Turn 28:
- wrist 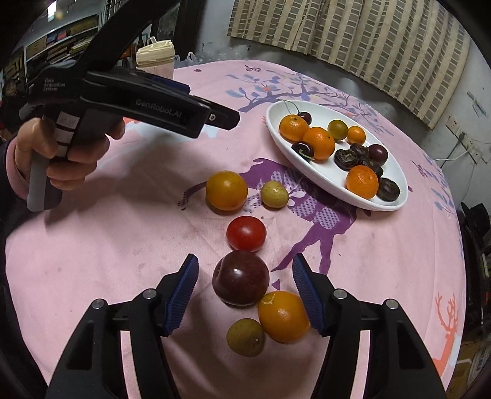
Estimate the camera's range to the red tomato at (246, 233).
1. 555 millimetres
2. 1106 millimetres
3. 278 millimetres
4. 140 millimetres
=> 4. 140 millimetres
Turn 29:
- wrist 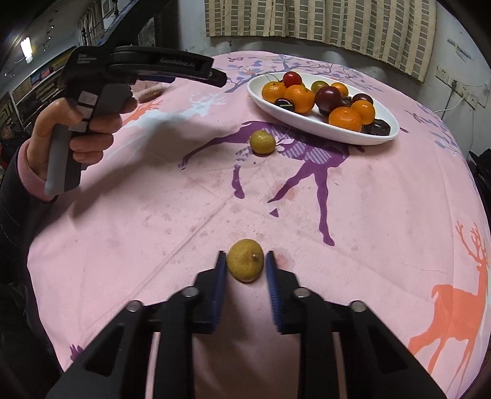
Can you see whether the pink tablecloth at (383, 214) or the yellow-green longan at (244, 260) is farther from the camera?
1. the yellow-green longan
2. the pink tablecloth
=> 2. the pink tablecloth
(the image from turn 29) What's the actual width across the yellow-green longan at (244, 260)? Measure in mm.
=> 23 millimetres.
